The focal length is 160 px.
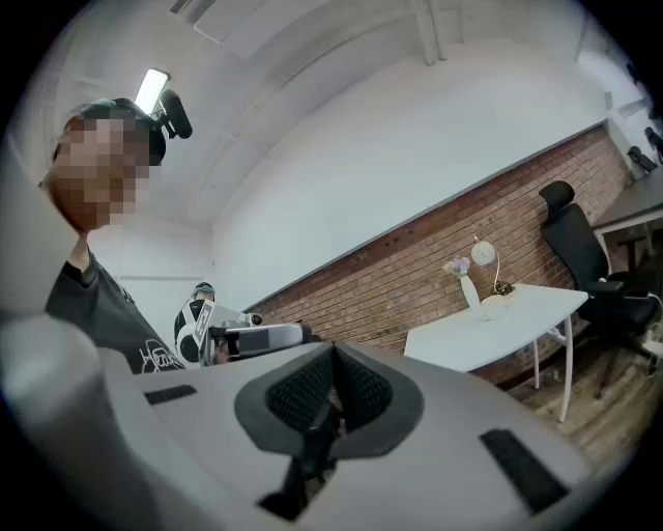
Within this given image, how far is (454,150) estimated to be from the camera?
759mm

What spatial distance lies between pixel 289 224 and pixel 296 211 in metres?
0.145

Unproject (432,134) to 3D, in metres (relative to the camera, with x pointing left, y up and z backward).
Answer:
(-0.718, 0.944, -0.823)

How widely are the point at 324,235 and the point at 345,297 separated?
528 millimetres

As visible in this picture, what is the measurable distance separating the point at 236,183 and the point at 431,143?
2.400 m

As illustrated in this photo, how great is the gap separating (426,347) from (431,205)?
2.721ft

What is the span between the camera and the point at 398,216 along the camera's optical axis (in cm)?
95.6

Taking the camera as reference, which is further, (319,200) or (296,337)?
(319,200)

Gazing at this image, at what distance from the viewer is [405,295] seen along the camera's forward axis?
1048 mm

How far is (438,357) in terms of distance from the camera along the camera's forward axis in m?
0.559

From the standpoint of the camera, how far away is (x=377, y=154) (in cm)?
102.4

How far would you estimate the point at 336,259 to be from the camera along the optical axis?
1.203 metres

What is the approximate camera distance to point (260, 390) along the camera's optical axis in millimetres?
49

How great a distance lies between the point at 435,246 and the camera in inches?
37.79

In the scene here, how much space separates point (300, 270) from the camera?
1.339 m

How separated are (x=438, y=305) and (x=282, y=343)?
111.5 centimetres

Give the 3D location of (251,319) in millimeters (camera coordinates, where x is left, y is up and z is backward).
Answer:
(130, -88, -224)

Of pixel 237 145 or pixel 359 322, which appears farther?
pixel 237 145

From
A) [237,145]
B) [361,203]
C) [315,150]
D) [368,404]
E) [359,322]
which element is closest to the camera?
[368,404]

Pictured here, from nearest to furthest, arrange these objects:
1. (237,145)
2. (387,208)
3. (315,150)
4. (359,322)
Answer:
(387,208)
(359,322)
(315,150)
(237,145)

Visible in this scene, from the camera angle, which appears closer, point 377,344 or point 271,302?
point 377,344

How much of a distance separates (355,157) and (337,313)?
1313 millimetres

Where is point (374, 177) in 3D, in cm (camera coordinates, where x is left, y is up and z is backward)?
(-30.0, 63.3, -103.7)
